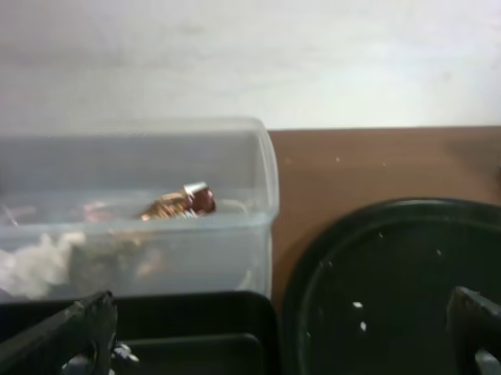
Do you know how far the fingertips are from the shallow black tray located at (194, 333)?
A) 42 centimeters
B) 20 centimeters
B

